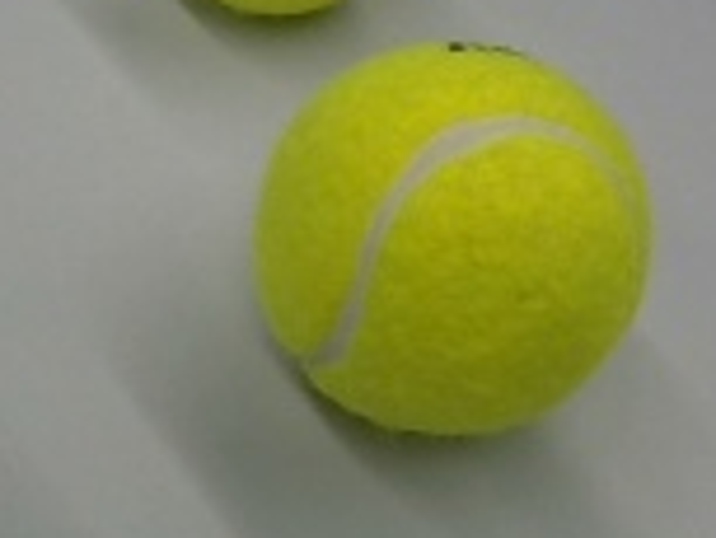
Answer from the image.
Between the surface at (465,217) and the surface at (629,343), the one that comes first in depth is the surface at (465,217).
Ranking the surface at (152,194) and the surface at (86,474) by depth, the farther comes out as the surface at (152,194).
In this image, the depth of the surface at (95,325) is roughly 0.191 m.
